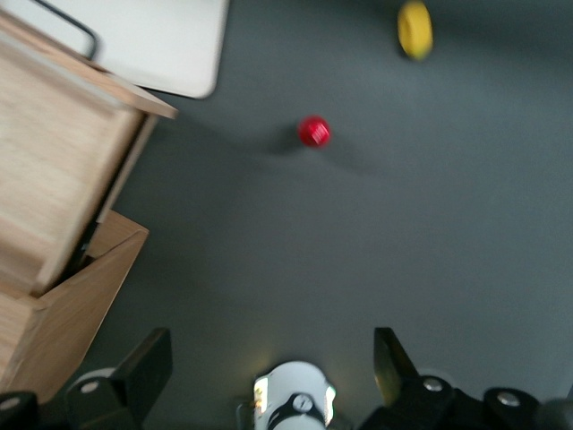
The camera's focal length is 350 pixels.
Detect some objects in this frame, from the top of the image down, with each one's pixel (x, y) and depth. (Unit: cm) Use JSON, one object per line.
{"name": "yellow tape roll", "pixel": [415, 38], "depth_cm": 59.7}
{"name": "white board", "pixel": [170, 46], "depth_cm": 61.0}
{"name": "red ball", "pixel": [313, 131], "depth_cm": 50.8}

